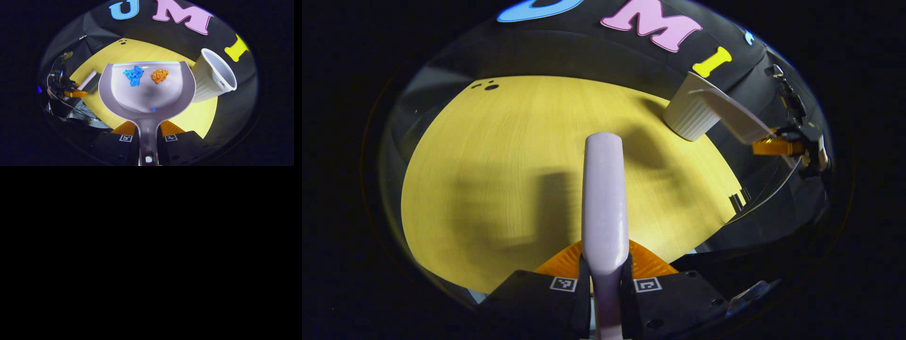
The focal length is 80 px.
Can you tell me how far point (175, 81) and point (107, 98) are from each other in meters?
0.146

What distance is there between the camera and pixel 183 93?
0.137 meters

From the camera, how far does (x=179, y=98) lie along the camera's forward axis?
13.7 centimetres

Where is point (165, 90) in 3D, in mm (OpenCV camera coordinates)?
(38, 13, 149)

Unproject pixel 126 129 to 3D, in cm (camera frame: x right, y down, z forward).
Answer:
(-2.9, 6.9, 8.0)

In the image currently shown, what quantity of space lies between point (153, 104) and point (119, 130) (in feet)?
0.279

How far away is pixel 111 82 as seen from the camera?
0.158 meters

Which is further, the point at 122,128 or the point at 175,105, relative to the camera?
the point at 175,105

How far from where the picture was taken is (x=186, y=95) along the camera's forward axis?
0.127 m

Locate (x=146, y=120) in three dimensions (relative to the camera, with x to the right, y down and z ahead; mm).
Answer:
(-2, 66, 109)

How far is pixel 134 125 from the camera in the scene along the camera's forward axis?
0.306 feet

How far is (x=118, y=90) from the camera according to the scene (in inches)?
6.02

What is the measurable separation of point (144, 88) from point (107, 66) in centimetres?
10.8

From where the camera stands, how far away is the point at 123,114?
11.5 centimetres

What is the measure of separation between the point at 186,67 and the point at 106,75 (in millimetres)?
184

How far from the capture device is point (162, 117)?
112 millimetres

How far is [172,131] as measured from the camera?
0.240 ft

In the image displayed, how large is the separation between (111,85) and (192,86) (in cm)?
17.3

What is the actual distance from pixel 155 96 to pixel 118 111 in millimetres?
77

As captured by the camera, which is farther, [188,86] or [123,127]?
[188,86]
